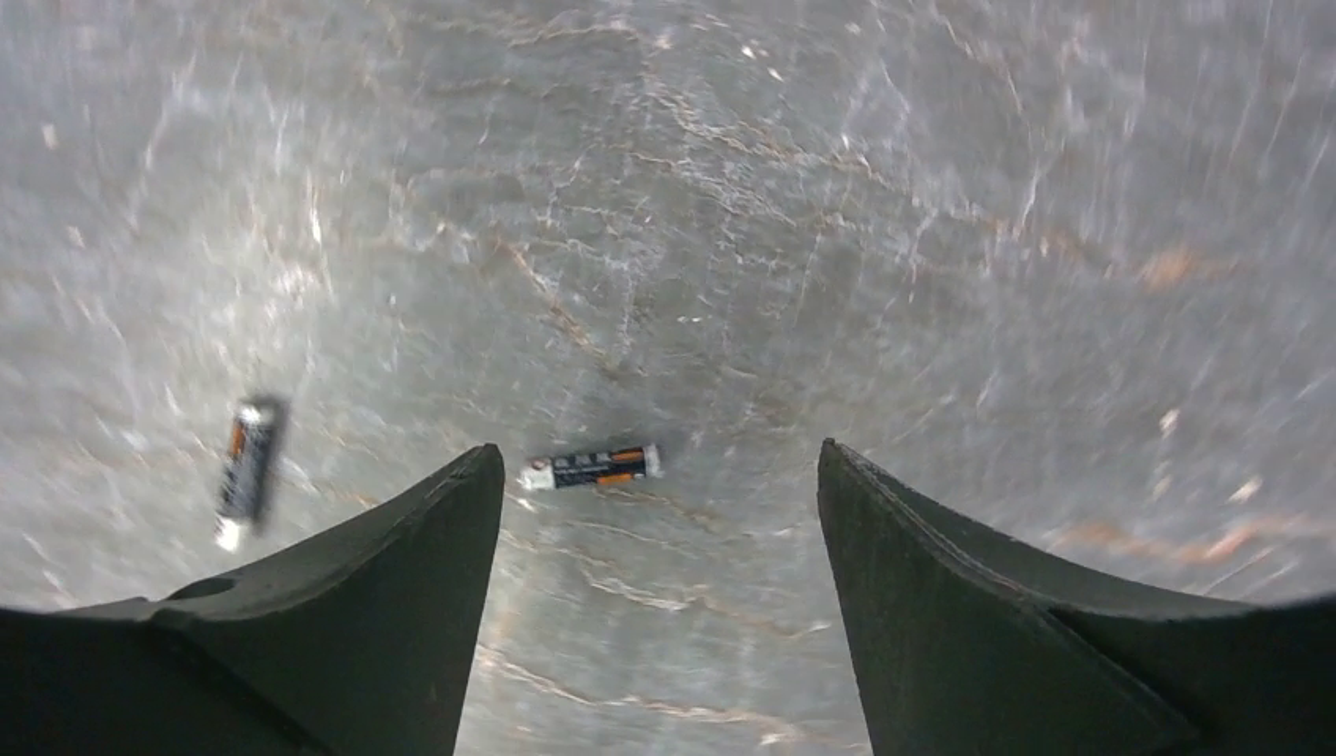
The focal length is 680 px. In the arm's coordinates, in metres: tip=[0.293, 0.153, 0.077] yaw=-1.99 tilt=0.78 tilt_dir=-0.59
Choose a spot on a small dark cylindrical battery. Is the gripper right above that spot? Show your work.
Small dark cylindrical battery: at (601, 468)
Going straight down, the gripper lands at: (625, 410)
Offset right in the image: about -0.008 m
Offset up in the image: about -0.018 m
Image right, in the arm's axes = (cos(yaw), sin(yaw)) = (cos(-1.99), sin(-1.99)) = (-0.407, -0.913)
Image up, in the arm's axes = (-sin(yaw), cos(yaw)) = (0.913, -0.407)
Move = offset right * image right + offset up * image up = -0.008 * (-0.407, -0.913) + (-0.018) * (0.913, -0.407) = (-0.013, 0.015) m
New position = tip + move = (0.293, 0.153) + (-0.013, 0.015) = (0.280, 0.168) m
Length of the move = sqrt((-0.013)^2 + 0.015^2) = 0.01985 m
Lined up (within 0.02 m)? 0.01985 < 0.02, so yes
